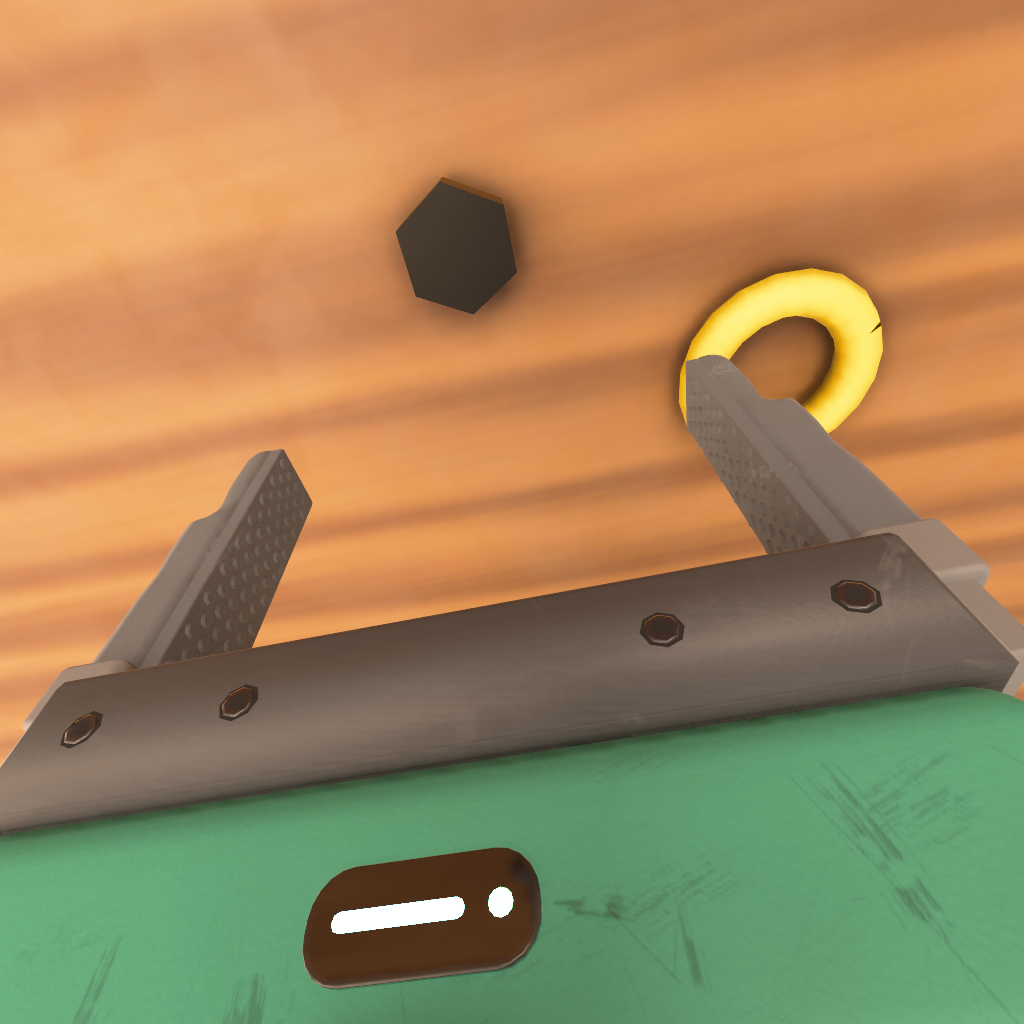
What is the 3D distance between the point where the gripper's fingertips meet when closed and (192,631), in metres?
0.085

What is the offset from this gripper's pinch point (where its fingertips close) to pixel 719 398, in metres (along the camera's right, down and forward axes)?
(0.054, -0.004, -0.030)

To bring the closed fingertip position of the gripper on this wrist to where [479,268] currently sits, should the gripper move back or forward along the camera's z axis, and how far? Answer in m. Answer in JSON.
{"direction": "forward", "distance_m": 0.025}

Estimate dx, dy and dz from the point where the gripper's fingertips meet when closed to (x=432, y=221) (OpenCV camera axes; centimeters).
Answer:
(-1.7, -6.9, 1.6)

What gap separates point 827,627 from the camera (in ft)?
0.182

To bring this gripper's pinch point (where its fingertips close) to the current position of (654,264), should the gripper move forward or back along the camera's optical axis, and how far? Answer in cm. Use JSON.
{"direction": "forward", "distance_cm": 3.9}

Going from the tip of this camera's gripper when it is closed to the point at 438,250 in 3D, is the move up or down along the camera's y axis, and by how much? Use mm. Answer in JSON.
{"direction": "up", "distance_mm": 62}

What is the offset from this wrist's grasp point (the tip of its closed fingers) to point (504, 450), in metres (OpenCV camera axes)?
(0.004, -0.005, 0.082)

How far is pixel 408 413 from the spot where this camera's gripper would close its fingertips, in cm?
8.0

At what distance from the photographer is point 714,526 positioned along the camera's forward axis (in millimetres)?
265

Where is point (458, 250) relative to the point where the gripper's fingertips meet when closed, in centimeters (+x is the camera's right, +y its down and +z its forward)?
(-1.0, -6.2, 2.1)

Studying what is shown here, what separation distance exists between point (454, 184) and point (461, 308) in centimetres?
3.6

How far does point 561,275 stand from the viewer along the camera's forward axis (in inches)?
7.50

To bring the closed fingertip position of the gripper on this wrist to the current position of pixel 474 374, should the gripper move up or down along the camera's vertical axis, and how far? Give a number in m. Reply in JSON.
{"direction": "up", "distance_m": 0.033}

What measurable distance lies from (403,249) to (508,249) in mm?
33

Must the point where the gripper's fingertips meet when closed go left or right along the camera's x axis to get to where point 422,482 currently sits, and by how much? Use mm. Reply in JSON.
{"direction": "left", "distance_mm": 33}

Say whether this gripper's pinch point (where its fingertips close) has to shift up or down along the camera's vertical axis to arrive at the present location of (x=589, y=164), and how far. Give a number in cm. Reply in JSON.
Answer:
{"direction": "up", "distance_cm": 8.9}

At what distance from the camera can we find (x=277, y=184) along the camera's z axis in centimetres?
17.0

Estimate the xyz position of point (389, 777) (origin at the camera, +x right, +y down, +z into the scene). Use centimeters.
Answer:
(-1.2, 2.7, 5.4)
